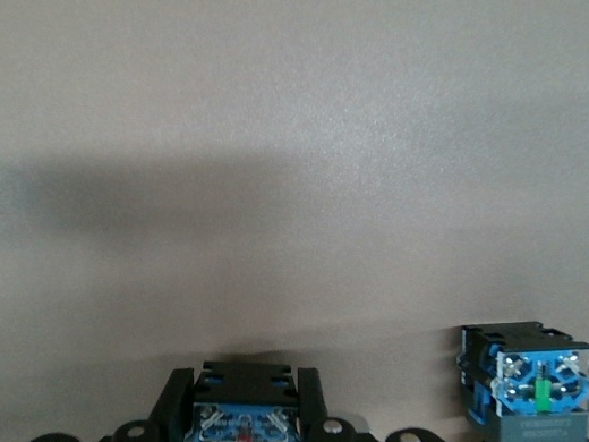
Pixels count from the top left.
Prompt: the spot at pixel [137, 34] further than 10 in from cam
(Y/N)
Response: N.

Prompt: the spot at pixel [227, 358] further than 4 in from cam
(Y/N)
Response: Y.

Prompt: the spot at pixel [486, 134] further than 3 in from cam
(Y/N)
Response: Y.

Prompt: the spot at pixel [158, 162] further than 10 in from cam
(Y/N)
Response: N.

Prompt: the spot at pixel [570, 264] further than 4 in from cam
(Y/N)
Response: Y.

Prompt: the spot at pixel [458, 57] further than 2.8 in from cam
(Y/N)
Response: Y.

